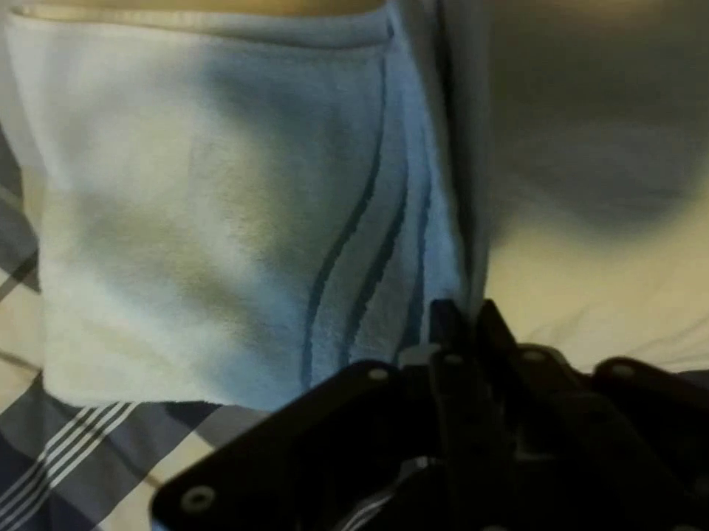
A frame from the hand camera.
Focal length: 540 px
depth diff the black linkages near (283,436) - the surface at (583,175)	-24.0 cm.
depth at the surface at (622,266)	36.2 cm.
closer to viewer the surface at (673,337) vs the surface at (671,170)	The surface at (671,170).
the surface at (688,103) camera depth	32.4 cm.
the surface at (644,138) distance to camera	33.0 cm.
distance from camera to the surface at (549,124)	32.8 cm.
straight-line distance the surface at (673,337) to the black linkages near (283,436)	38.6 cm.
